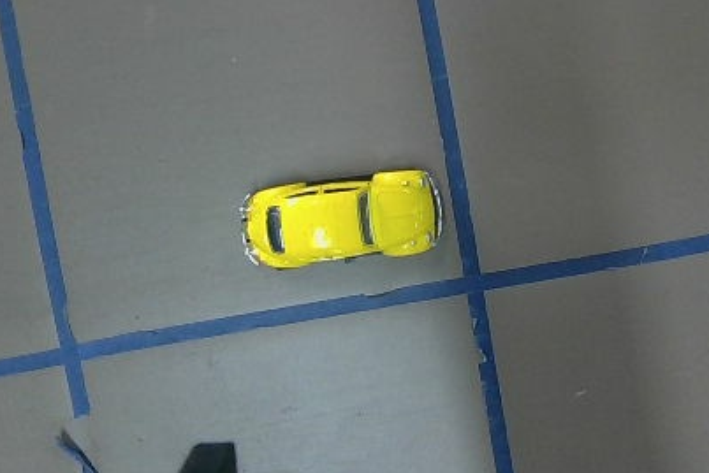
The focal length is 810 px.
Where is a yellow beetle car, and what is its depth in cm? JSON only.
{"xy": [299, 224], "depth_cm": 43.7}
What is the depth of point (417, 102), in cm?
46.0
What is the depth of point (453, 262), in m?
0.465
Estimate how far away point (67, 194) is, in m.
0.463
